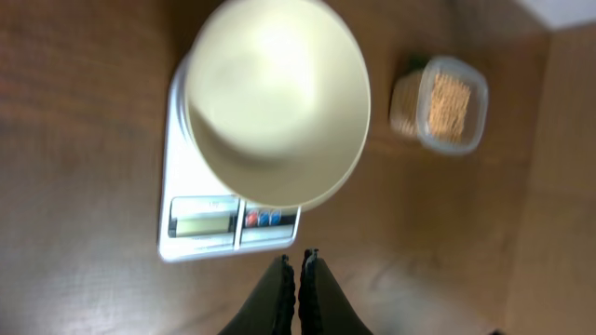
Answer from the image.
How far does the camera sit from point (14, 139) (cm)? 22 cm
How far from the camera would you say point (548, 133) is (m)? 0.74 m
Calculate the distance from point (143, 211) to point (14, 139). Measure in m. 0.11 m
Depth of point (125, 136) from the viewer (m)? 0.26 m
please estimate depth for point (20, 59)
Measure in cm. 22 cm
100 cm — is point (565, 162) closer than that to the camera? Yes
